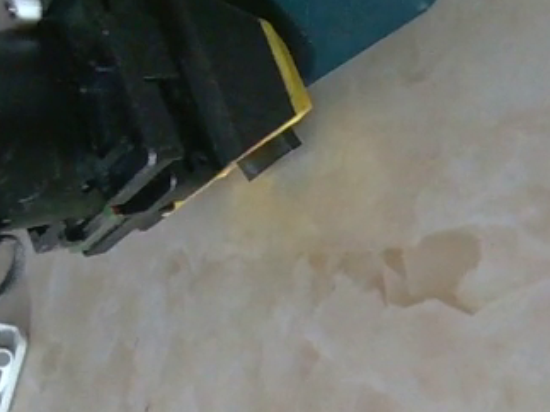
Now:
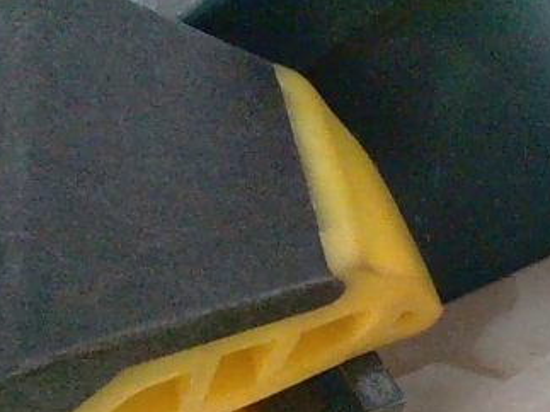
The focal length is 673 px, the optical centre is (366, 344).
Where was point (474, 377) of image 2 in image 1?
[453, 312]
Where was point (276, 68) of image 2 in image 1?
moved
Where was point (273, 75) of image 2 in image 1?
moved
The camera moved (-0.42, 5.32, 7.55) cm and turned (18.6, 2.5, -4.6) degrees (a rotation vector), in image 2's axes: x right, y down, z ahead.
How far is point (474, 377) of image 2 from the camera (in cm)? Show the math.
In image 1: (453, 312)
Lens distortion: small
Without the rotation = (453, 312) rotated by (-18.6, -2.5, 4.6) degrees = (419, 541)
Shift in y = 541 − 377 = 164 px
Pixels from centre = 541 − 344 = 197 px
Depth = (focal length × move down − pixels from centre × move ahead) / shift = (673 × 5.32 − 197 × 7.55) / 164 = (3580.36 − 1487.35) / 164 = 2093.01 / 164 = 12.8 cm
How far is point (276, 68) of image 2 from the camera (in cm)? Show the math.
In image 1: it moved, so can't triangulate
Estimated depth ≈ 9.2 cm
